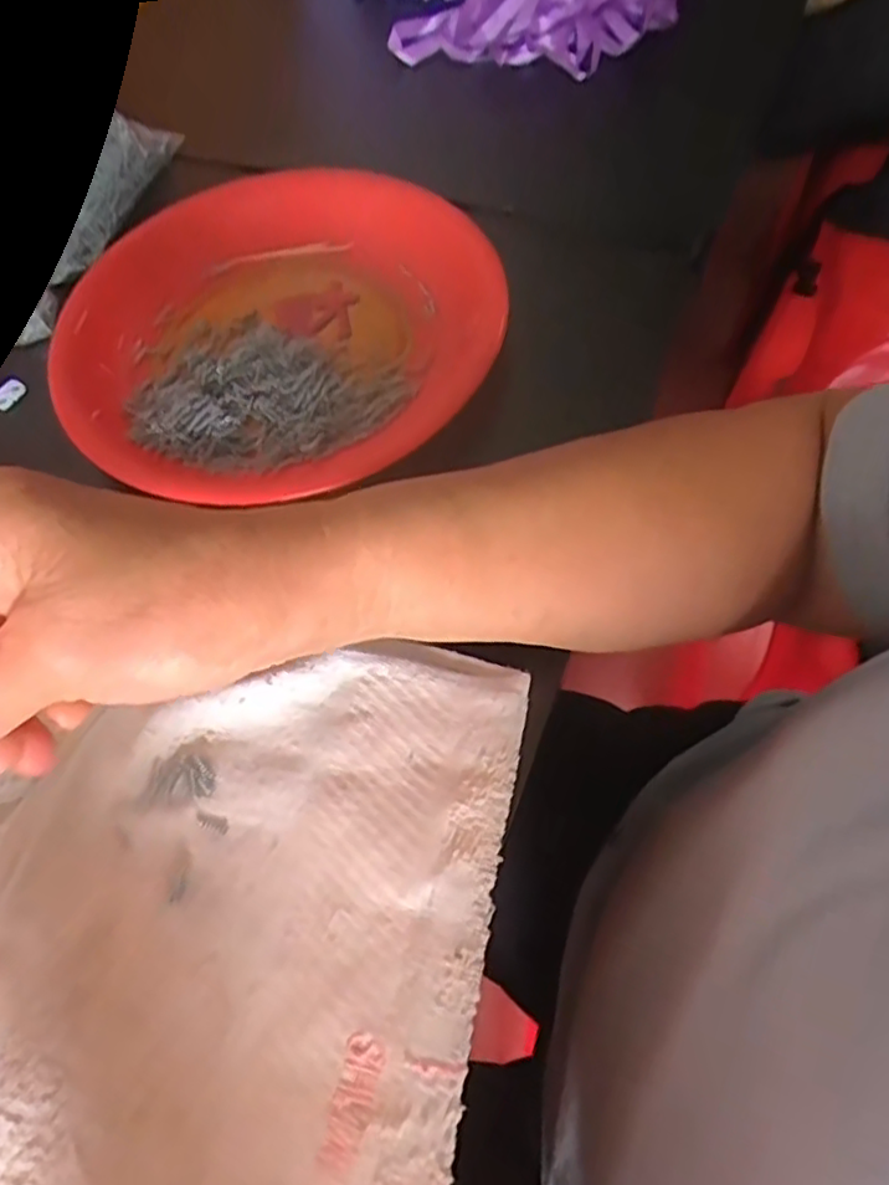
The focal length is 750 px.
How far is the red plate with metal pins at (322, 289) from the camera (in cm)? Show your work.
Edge pixels: (49, 344), (503, 341)
True size ≈ 24.3 cm
Size in the image = sqrt((503 - 49)^2 + (344 - 341)^2) = 454 px
Depth = focal length * true size / size in the image = 750 * 24.3 / 454 = 40.1 cm
